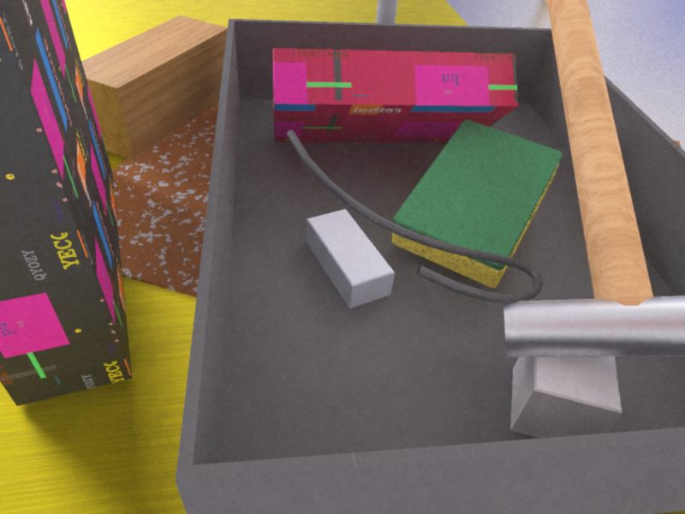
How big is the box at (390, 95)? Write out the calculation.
Actual size ~ 17.3 cm
Endpoints: (273, 95), (516, 95)
Size in the image = 516 - 273 = 243 px
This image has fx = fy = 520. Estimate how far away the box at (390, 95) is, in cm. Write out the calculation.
Depth = focal length * actual size / size in the image = 520 * 17.3 / 243 = 37.0 cm
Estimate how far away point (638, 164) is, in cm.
37.8
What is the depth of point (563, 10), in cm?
34.5
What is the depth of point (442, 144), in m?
0.465
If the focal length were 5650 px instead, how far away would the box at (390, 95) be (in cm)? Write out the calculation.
Depth = focal length * actual size / size in the image = 5650 * 17.3 / 243 = 402.2 cm
